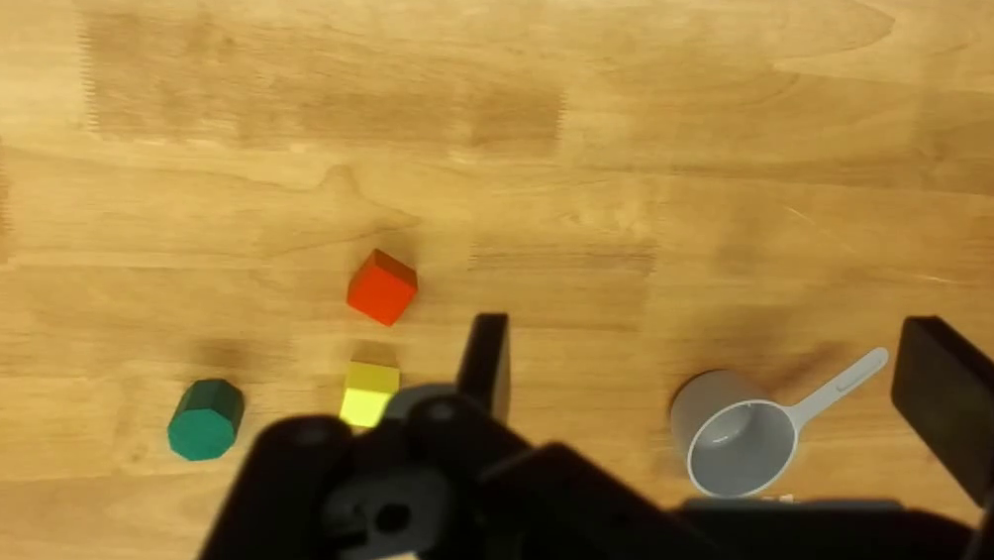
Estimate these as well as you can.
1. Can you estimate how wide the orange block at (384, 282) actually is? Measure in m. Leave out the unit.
0.037
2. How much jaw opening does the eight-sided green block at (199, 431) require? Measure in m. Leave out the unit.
0.039
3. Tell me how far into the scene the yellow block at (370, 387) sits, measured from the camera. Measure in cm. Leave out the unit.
48.0
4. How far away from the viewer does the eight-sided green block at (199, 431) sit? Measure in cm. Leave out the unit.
44.9
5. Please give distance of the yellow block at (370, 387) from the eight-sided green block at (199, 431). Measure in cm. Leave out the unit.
10.5
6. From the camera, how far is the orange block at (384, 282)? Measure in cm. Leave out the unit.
45.1
